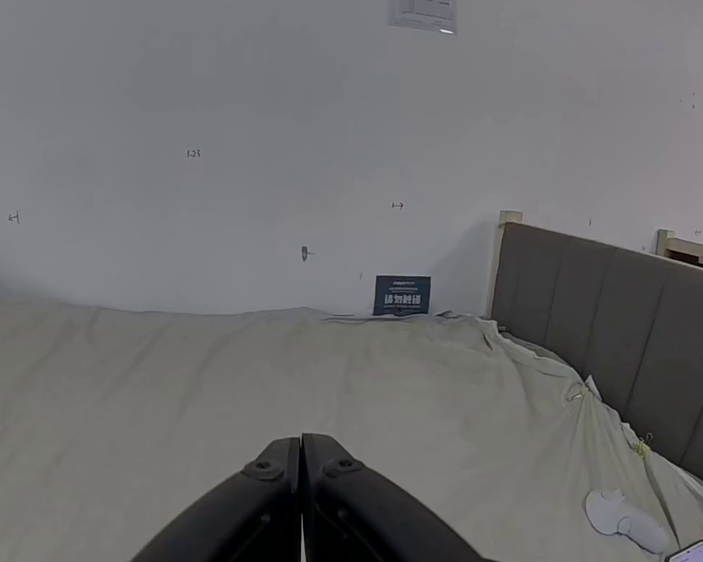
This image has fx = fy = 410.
- Check whether the distance from the camera to the spot at pixel <348, 104> is below 0.52 m.
- no
- the spot at pixel <96, 494> further from lens than the spot at pixel <248, 32>
- no
- How far away from the viewer does the spot at pixel <137, 77> sit? In metres, please.
- Judging by eye, the spot at pixel <137, 77> is 1.002 m from the camera.
- What's the distance between the spot at pixel <546, 60> and the spot at pixel <74, 304>? In metres, please.
- A string stretched from the spot at pixel <546, 60> to the spot at pixel <74, 304> would measure 1.764 m.
- How far does the camera sit from the spot at pixel <457, 54>? In metres, please.
- Along the camera's viewing axis, the spot at pixel <457, 54> is 1.128 m out.
